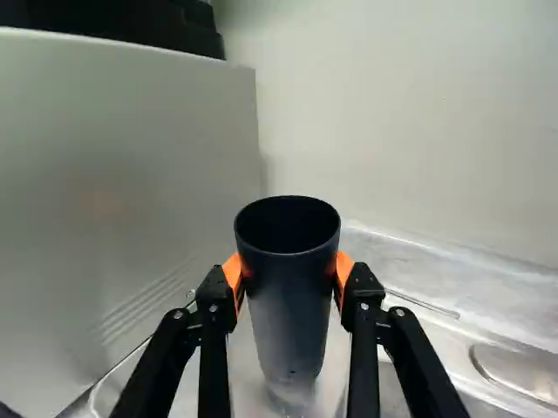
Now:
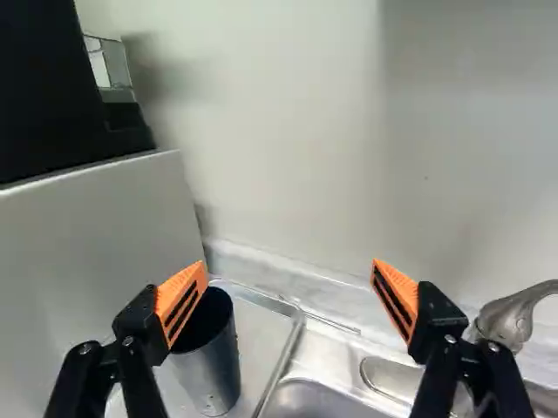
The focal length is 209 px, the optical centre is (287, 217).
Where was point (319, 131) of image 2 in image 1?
[443, 34]
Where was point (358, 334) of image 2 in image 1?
[457, 318]
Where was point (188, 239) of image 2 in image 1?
[250, 186]
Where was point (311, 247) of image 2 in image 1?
[398, 205]
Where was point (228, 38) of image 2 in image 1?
out of view
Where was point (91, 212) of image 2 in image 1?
[159, 107]
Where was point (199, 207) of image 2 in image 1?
[256, 160]
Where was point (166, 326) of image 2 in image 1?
on the gripper
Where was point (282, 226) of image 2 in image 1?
[361, 178]
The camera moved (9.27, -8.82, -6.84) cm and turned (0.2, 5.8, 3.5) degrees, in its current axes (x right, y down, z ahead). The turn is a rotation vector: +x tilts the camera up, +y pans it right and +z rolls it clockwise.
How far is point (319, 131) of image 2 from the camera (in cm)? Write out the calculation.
Same point in image 1: (443, 34)
Lens distortion: too large to triangulate
Depth ≈ 31.8 cm
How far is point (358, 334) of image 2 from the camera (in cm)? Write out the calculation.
Same point in image 1: (457, 318)
Lens distortion: small
Corrected for the turn = (457, 318) rotated by (-0.2, -5.8, -3.5) degrees = (430, 302)
Disparity in x = 430 − 358 = 72 px
Pixels from centre = 430 − 287 = 143 px
Depth = (focal length × move right − pixels from centre × move ahead) / disparity = (209 × 9.27 − 143 × (-6.84)) / 72 = (1937.43 − (-978.12)) / 72 = 2915.55 / 72 = 40.5 cm
